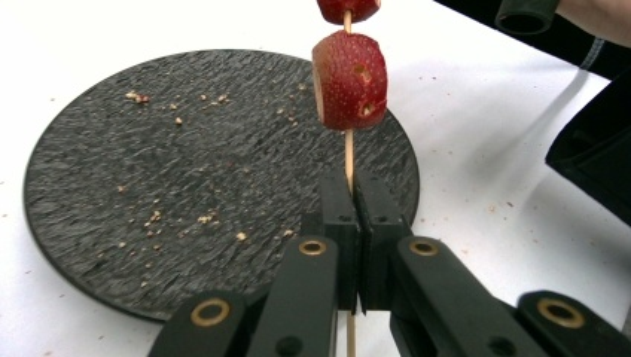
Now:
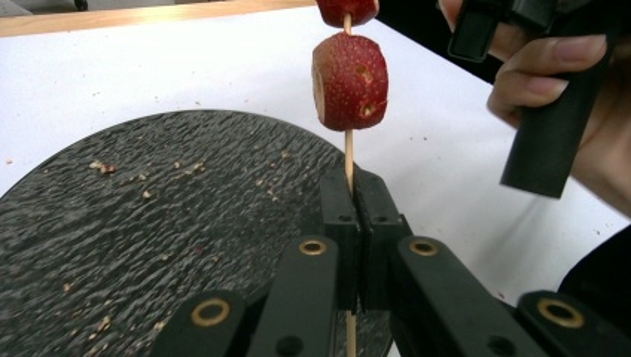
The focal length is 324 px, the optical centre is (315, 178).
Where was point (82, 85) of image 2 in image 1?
[106, 36]
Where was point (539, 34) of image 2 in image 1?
out of view
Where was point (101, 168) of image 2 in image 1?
[137, 98]
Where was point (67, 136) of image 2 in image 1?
[99, 78]
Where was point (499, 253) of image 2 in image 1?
[508, 171]
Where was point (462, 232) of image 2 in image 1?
[472, 155]
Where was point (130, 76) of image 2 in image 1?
[149, 28]
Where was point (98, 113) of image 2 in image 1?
[125, 59]
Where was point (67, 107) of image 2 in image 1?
[96, 55]
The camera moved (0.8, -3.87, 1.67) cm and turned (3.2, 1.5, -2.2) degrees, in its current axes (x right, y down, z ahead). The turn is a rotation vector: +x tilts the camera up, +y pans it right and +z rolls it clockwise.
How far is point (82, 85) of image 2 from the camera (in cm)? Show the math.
Same point in image 1: (106, 36)
Lens distortion: small
Corrected for the turn = (106, 36) rotated by (-3.2, -1.5, 2.2) degrees = (104, 47)
Disparity in y = 47 - 85 = -38 px
Pixels from centre = 47 - 178 = -131 px
Depth = (focal length * move down - pixels from centre * move ahead) / disparity = (324 * (-3.87) - (-131) * 1.67) / (-38) = (-1253.88 - (-218.77)) / (-38) = -1035.11 / (-38) = 27.2 cm
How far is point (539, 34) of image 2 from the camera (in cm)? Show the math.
Same point in image 1: out of view, so can't triangulate
Depth by eye: about 13.8 cm
